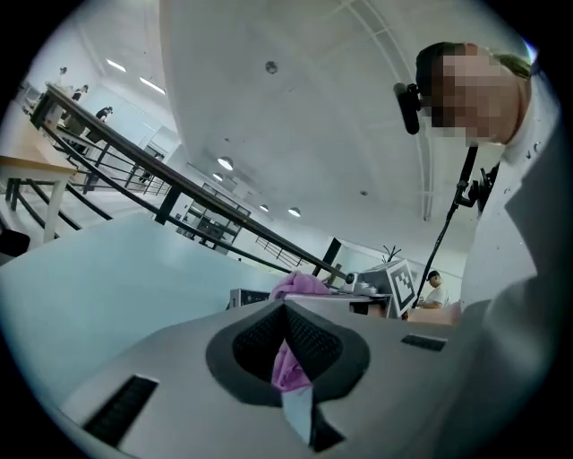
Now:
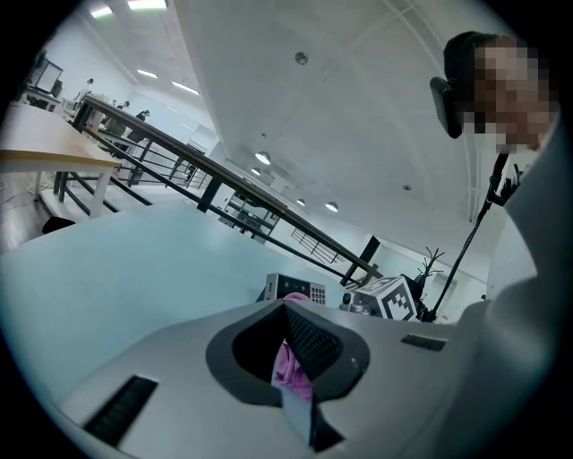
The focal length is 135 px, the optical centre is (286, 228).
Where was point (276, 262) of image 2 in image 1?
[239, 274]
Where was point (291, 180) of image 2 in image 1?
[254, 186]
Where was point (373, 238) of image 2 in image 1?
[335, 239]
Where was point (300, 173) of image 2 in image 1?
[263, 179]
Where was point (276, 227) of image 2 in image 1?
[238, 236]
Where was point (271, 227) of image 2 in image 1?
[234, 234]
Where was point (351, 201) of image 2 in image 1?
[312, 206]
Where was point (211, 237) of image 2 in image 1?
[171, 251]
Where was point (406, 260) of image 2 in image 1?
[367, 258]
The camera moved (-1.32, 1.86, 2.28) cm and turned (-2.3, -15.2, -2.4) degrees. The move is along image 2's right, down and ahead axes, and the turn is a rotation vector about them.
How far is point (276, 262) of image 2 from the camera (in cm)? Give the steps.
Match in image 1: (239, 274)
Lens distortion: small
With the camera's turn undone = (239, 274) rotated by (2.3, 15.2, 2.4) degrees = (275, 265)
Parallax in y = 265 − 262 = 3 px, too small to triangulate
Estimated depth ≈ 65.2 cm
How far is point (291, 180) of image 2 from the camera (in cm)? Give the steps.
Match in image 1: (254, 186)
Lens distortion: small
With the camera's turn undone = (254, 186) rotated by (2.3, 15.2, 2.4) degrees = (292, 181)
Parallax in x = 292 − 291 = 1 px, too small to triangulate
Estimated depth ≈ 564.5 cm
